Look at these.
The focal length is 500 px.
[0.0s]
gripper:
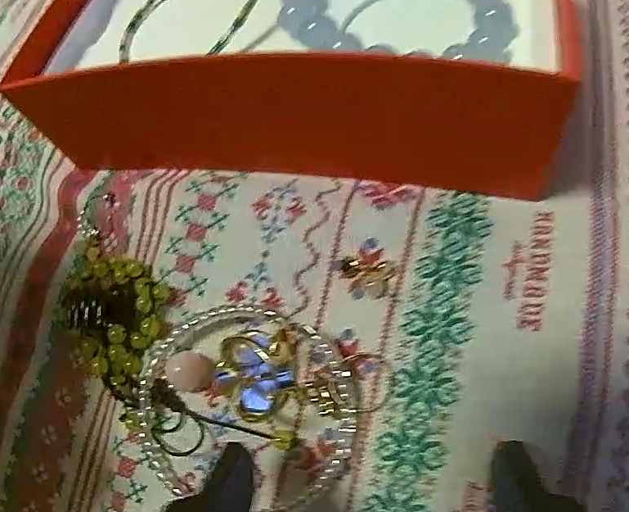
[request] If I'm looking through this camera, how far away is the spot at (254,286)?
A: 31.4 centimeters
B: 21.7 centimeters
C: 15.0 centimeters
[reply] C
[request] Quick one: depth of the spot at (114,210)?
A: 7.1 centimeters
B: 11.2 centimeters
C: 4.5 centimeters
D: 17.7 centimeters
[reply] D
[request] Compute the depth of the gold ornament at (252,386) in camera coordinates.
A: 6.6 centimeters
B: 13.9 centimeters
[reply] B
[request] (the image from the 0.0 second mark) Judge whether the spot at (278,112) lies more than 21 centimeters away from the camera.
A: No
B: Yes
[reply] A
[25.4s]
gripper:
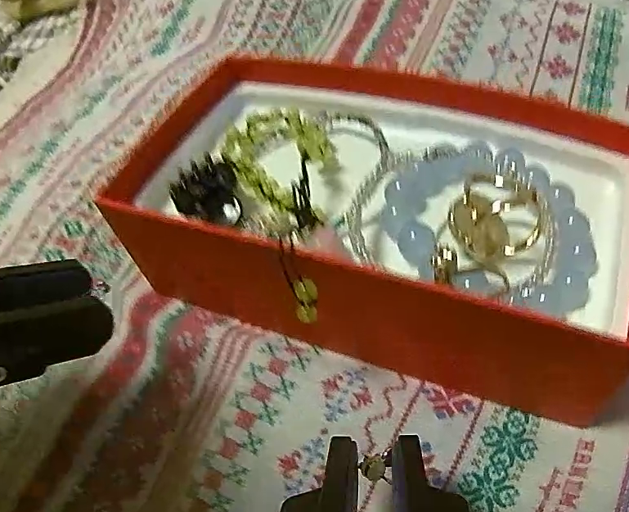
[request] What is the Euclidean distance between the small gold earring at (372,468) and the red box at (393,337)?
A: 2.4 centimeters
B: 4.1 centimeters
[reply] B
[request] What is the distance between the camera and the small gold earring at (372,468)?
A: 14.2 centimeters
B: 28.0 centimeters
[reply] A
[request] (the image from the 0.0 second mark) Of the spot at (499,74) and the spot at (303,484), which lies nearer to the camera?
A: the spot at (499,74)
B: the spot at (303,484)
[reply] A
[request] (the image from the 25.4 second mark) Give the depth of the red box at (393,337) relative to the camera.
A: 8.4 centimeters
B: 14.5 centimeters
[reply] B
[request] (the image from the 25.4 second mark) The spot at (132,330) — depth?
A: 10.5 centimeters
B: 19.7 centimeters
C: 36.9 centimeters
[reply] B
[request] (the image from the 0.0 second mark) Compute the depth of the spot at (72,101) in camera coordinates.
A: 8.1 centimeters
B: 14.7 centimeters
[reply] B
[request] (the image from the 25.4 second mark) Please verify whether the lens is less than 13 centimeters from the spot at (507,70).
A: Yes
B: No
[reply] B
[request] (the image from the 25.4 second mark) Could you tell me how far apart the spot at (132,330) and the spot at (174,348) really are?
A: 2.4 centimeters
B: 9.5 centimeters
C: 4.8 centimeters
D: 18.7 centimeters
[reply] A
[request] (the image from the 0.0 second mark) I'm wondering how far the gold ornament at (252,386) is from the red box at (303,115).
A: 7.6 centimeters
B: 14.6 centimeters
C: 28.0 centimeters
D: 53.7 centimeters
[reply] A
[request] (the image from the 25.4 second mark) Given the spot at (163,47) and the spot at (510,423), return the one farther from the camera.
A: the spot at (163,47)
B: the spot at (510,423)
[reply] A
